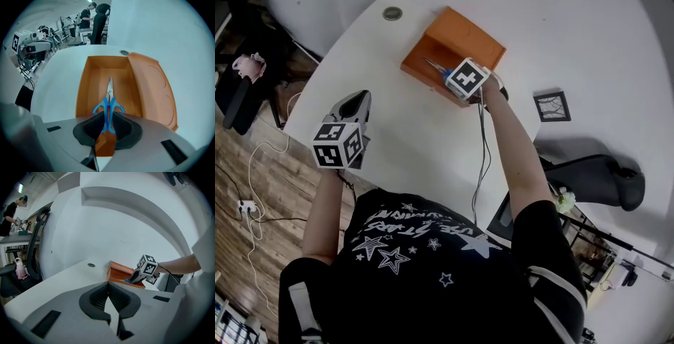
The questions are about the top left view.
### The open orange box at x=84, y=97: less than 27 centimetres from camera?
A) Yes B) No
A

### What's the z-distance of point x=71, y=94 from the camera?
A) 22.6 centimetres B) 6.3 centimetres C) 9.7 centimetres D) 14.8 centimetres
D

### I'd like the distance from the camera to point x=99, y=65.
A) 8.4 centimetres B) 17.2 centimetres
B

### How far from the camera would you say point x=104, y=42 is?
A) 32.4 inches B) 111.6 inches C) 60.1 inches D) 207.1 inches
A

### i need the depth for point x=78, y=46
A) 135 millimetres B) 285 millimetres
B

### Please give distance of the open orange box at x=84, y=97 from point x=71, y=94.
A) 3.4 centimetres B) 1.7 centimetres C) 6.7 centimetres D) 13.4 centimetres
C

